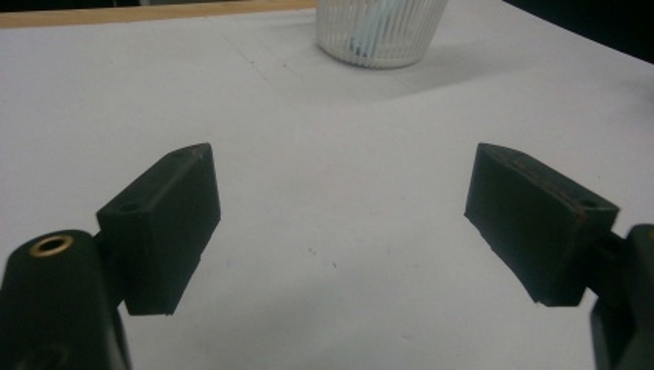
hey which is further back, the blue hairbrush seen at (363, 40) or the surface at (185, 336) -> The blue hairbrush seen at (363, 40).
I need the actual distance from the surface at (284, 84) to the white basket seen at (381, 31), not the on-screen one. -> 10.4cm.
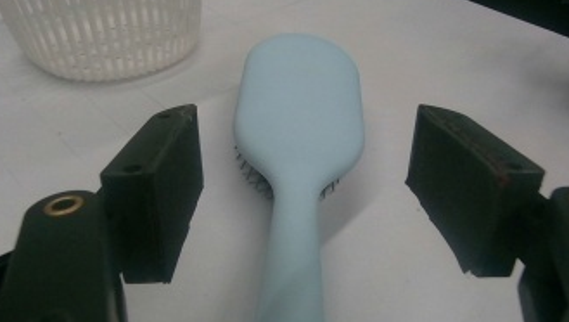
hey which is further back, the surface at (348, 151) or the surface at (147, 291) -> The surface at (348, 151).
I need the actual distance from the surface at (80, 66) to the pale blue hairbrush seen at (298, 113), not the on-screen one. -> 14.9cm.
